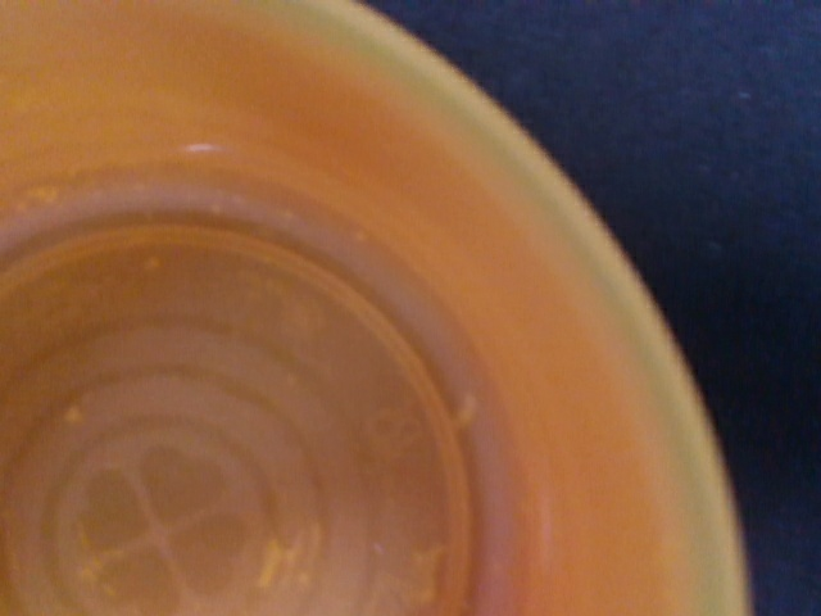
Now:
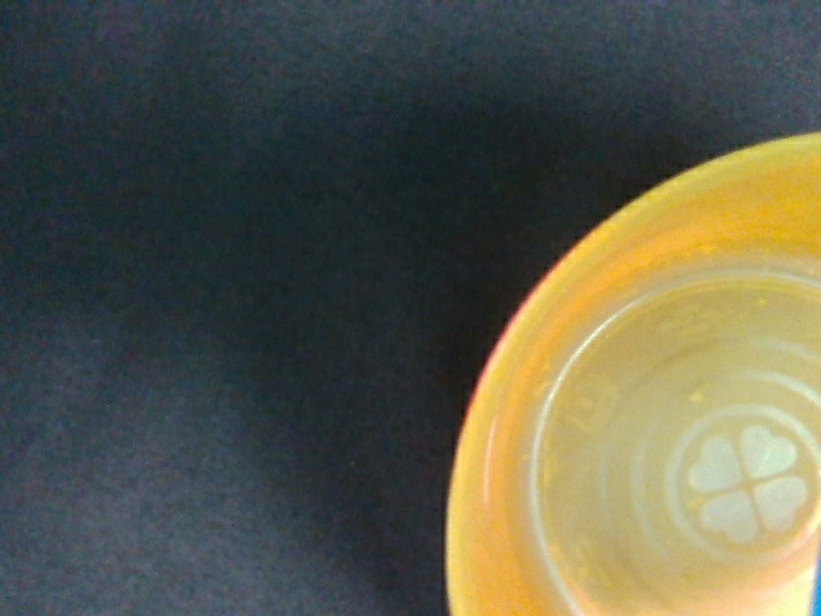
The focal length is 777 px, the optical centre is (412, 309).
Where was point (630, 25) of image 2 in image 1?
out of view
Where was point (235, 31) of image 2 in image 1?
out of view
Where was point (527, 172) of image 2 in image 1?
out of view
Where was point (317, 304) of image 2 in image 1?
out of view
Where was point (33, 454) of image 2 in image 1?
out of view
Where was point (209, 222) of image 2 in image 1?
out of view
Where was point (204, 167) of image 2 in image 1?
out of view
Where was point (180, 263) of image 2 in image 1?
out of view
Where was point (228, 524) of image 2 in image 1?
out of view
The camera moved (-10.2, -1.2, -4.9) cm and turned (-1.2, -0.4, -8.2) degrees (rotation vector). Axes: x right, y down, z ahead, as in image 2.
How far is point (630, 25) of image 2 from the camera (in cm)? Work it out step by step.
Same point in image 1: out of view, so can't triangulate
Depth ~ 16.4 cm
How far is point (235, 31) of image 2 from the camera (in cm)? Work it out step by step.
Same point in image 1: out of view, so can't triangulate
Depth ~ 16.6 cm
